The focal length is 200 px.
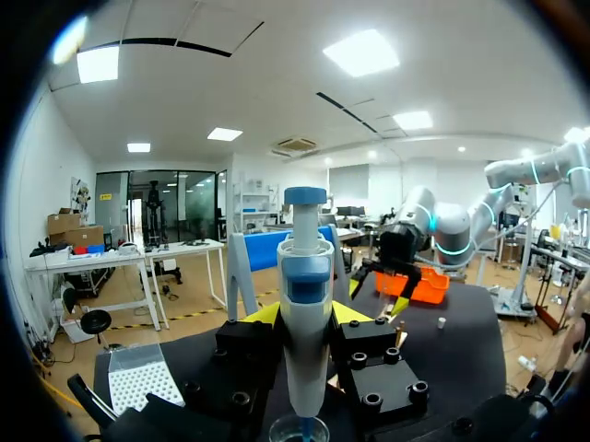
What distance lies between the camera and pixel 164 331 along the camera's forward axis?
1291mm

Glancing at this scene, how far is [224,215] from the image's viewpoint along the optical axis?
590.0cm

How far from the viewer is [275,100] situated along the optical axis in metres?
2.30

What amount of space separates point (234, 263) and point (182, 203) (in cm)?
580.2

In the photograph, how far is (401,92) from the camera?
183.7 cm

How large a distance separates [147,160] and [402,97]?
5985 mm

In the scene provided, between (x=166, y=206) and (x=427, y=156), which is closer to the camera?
(x=427, y=156)

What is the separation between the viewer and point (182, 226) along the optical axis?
4.94 metres

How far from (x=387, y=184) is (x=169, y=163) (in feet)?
21.19

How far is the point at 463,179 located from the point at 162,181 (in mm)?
8204

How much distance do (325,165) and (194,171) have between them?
4.22 meters

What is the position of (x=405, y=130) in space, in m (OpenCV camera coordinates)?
(1.937, -1.923, 3.046)

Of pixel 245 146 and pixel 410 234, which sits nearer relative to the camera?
pixel 410 234

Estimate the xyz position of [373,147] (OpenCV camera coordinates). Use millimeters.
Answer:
(1629, -1935, 4103)

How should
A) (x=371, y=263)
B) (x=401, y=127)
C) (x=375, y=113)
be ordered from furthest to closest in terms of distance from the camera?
1. (x=401, y=127)
2. (x=375, y=113)
3. (x=371, y=263)

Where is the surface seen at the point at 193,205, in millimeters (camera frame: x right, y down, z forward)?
(-3340, -731, 5177)

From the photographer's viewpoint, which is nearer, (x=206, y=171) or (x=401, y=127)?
(x=401, y=127)

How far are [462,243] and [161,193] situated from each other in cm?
608.8

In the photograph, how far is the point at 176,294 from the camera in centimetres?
211.1

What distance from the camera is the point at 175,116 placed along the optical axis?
2.21 metres

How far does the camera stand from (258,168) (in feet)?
16.84

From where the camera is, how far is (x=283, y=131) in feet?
11.41

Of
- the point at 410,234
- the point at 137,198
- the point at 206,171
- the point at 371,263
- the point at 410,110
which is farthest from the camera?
the point at 206,171
